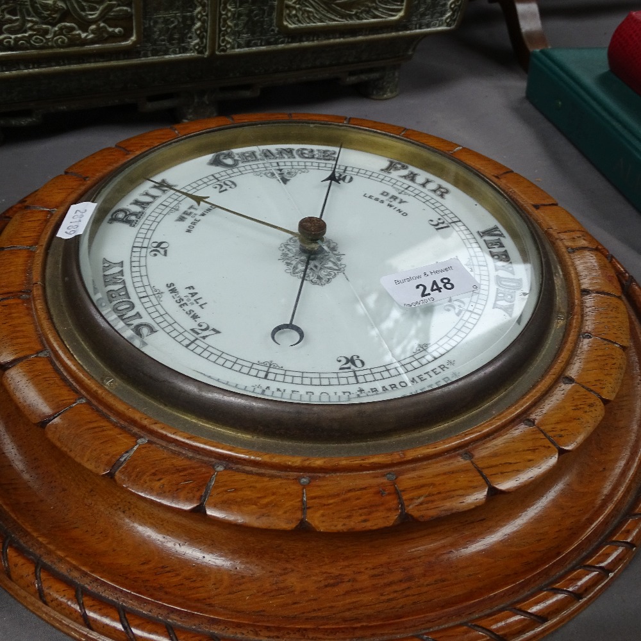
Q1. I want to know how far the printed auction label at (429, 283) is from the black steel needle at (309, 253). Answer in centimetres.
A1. about 5.6 cm

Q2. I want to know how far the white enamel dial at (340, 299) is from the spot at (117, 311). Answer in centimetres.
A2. about 9.4 cm

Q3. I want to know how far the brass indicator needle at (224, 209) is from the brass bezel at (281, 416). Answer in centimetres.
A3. about 13.6 cm

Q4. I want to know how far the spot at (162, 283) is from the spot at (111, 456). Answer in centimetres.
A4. about 9.1 cm

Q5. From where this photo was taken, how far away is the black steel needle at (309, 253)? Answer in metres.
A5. about 0.545 m

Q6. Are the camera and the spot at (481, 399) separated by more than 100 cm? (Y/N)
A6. N

